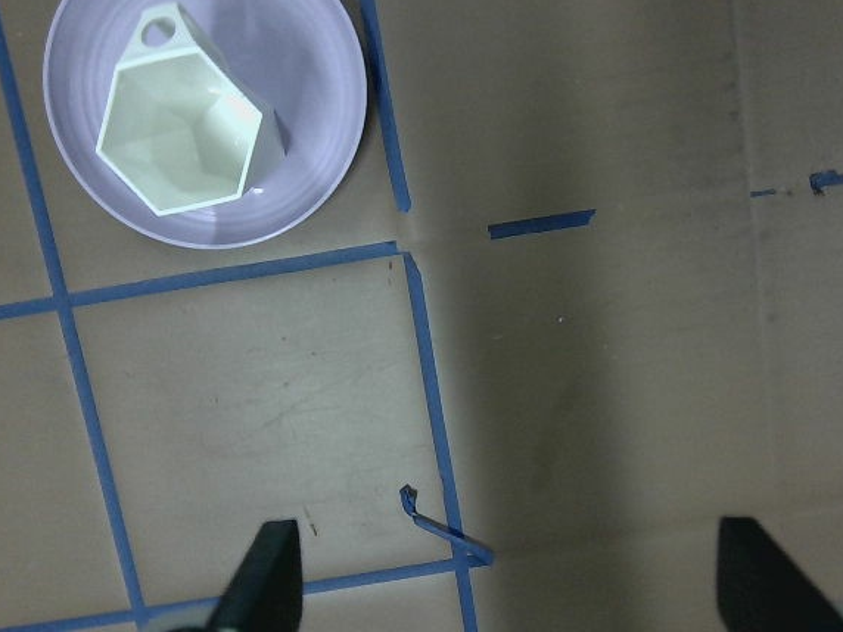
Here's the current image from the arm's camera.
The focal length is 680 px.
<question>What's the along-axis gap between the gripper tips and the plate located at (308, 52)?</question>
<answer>30.0cm.</answer>
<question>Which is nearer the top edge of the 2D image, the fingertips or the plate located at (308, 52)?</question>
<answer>The plate located at (308, 52).</answer>
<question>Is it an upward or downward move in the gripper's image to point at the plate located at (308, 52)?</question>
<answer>Up.</answer>
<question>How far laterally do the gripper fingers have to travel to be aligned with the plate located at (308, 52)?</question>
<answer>Left 11.0cm.</answer>
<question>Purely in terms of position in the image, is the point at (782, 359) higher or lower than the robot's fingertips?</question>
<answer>Higher.</answer>
